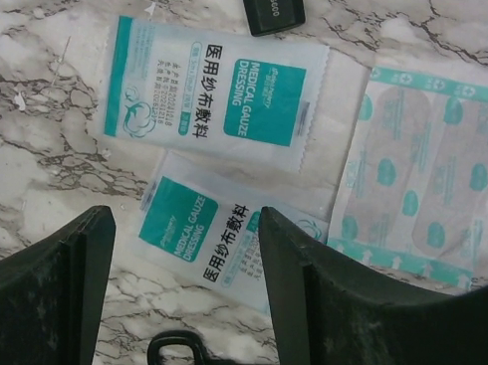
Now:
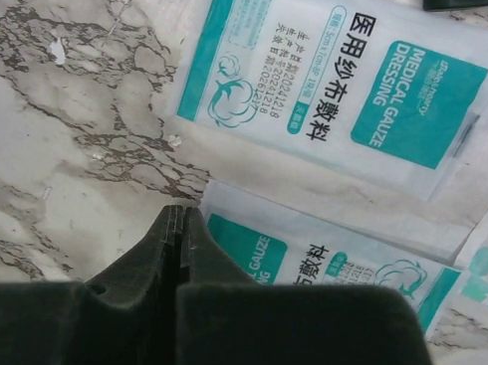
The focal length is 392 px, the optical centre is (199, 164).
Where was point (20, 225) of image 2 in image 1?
[8, 233]
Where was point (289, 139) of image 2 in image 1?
[182, 140]
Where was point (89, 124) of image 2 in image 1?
[46, 150]
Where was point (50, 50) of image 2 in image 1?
[14, 101]
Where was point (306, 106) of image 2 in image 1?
[188, 114]
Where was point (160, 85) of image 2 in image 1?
[90, 114]
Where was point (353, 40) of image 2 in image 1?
[209, 63]
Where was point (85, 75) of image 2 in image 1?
[39, 115]
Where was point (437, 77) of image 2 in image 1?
[272, 79]
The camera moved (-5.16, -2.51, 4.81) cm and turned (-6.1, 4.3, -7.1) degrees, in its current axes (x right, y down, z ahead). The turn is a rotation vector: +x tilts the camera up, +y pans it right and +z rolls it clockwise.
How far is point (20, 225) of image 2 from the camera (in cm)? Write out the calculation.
In image 1: (8, 233)
Lens distortion: small
With the camera's turn undone = (8, 233) rotated by (6.1, -4.3, 7.1) degrees = (-32, 166)
Shift in y = 166 - 225 = -59 px
Pixels from centre = 166 - 164 = 2 px
Depth = (focal length × move down - pixels from centre × move ahead) / shift = (392 × (-2.51) - 2 × 4.81) / (-59) = (-983.92 - 9.62) / (-59) = -993.54 / (-59) = 16.8 cm
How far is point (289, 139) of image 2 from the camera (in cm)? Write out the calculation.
In image 1: (182, 140)
Lens distortion: small
With the camera's turn undone = (182, 140) rotated by (6.1, -4.3, 7.1) degrees = (158, 94)
Shift in x = 158 - 289 = -131 px
Pixels from centre = 158 - 199 = -41 px
Depth = (focal length × move right - pixels from centre × move ahead) / shift = (392 × (-5.16) - (-41) × 4.81) / (-131) = (-2022.72 - (-197.21)) / (-131) = -1825.51 / (-131) = 13.9 cm
